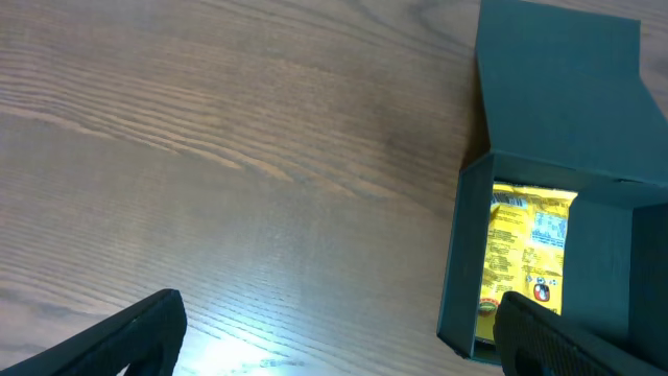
The horizontal offset in the image from the tool tip to the box seen at (578, 126) is 245 mm to the right.
The horizontal offset in the image from the tool tip to the yellow packet seen at (529, 208) is 194 mm to the right.
The box seen at (578, 126) is at a depth of 340 mm.
